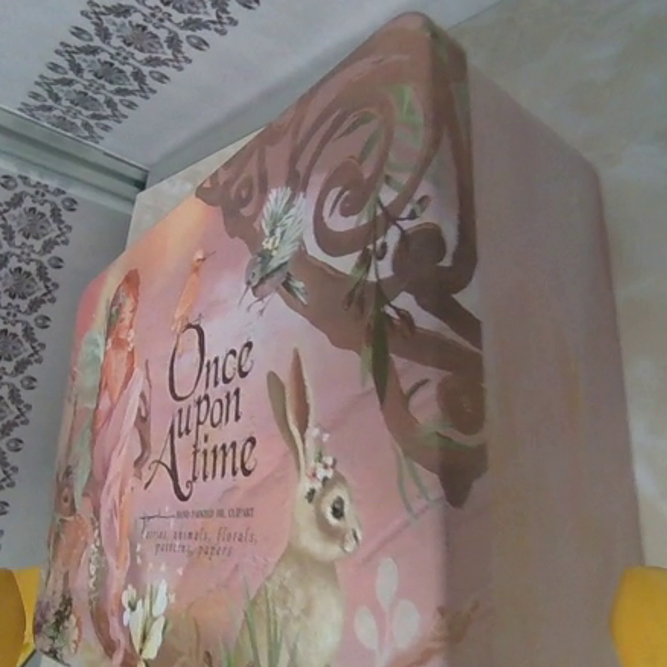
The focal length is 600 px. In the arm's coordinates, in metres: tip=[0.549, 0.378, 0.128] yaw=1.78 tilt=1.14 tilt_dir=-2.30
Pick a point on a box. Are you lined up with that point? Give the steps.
Box: pixel (346, 494)
Where the gripper would land if lowered straight down: (420, 598)
Error right in the picture ≈ -0.018 m
Error up in the picture ≈ 0.021 m
Picture right, in the arm's axes = (cos(yaw), sin(yaw)) = (cos(1.78), sin(1.78)) = (-0.208, 0.978)
Picture up, in the arm's axes = (-sin(yaw), cos(yaw)) = (-0.978, -0.208)
Move = error right × picture right + error up × picture up = -0.018 × (-0.208, 0.978) + 0.021 × (-0.978, -0.208) = (-0.017, -0.022) m
Goal = tip + move = (0.549, 0.378) + (-0.017, -0.022) = (0.532, 0.356) m
Distance to move = √((-0.017)² + (-0.022)²) = 0.028 m
Lined up (within 0.02 m)? 0.028 ≥ 0.02, so no
